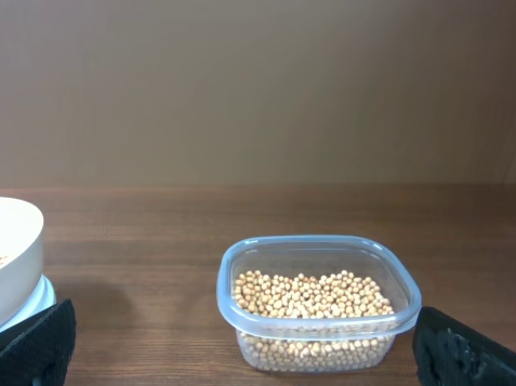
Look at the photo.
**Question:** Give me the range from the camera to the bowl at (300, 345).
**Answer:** Maybe 263 millimetres.

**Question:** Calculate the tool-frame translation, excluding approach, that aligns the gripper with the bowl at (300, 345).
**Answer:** You'd move 41 millimetres right and 142 millimetres down.

